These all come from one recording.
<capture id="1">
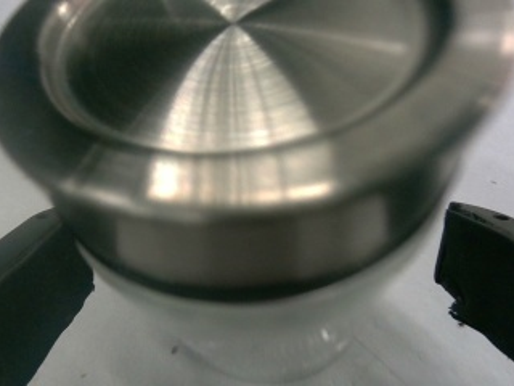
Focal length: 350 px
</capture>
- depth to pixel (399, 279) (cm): 13.2
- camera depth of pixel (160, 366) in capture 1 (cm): 12.0
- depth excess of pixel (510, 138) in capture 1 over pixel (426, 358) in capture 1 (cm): 4.8
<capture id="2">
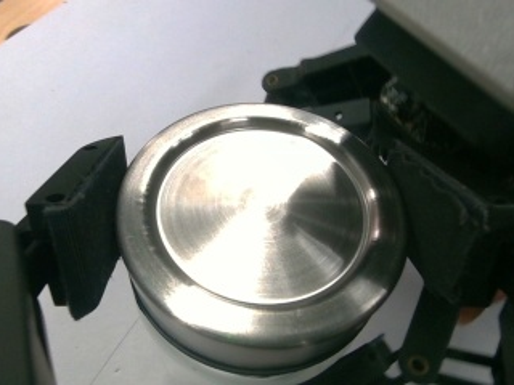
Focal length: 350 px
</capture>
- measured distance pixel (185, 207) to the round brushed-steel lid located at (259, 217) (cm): 1.9
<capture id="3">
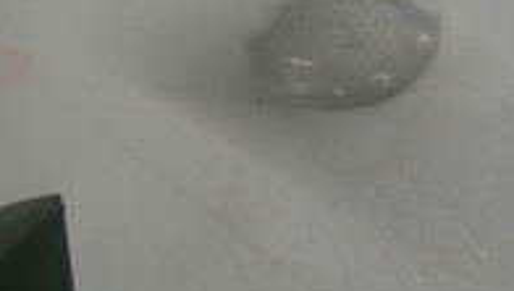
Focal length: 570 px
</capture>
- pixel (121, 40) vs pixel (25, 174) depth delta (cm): 3.9
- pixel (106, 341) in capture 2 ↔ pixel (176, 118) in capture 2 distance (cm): 18.4
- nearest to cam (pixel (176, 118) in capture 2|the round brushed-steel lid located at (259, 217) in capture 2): round brushed-steel lid located at (259, 217) in capture 2
